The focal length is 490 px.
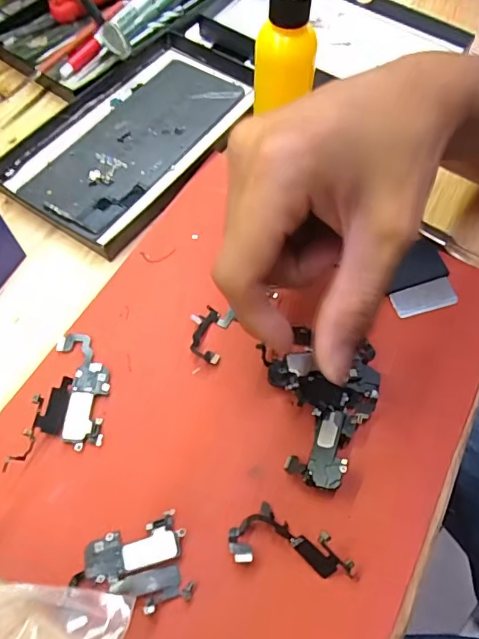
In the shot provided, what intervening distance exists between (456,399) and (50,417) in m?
0.197

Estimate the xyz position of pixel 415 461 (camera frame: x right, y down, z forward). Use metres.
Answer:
(0.083, 0.067, 0.227)

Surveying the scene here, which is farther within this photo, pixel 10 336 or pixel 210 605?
pixel 10 336

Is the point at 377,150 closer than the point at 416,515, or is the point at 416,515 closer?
the point at 377,150

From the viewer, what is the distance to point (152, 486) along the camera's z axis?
21.5 centimetres

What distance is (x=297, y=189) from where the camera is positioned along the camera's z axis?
0.168 meters

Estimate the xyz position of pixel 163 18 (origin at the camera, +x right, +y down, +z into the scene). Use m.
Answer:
(-0.056, -0.221, 0.362)

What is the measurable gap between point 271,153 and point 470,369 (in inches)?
6.29

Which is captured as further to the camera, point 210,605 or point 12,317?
point 12,317

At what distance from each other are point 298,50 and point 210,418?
0.664 feet

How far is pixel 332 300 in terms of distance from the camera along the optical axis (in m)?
0.190

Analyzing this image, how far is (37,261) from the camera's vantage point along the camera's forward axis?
28.1 cm

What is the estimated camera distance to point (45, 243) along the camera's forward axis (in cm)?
28.5

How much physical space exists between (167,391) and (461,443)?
14.6cm

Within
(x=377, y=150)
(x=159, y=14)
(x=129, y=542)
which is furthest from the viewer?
(x=159, y=14)

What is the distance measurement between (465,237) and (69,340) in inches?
9.21

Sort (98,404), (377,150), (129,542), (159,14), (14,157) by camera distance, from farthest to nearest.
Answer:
1. (159,14)
2. (14,157)
3. (98,404)
4. (129,542)
5. (377,150)

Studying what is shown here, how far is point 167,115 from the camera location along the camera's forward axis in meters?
0.329

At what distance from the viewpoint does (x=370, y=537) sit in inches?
8.24

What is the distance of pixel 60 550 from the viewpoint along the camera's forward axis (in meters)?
0.201

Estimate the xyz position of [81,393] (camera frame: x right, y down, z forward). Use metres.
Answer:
(-0.075, 0.035, 0.234)

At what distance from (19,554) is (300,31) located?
28.1cm

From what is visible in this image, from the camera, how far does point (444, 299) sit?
26.3cm
